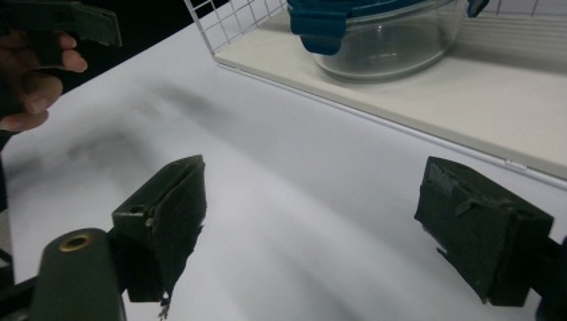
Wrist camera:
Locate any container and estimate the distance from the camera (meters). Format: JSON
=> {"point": [381, 34], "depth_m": 0.207}
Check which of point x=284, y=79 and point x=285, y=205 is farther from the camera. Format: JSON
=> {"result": "point x=284, y=79"}
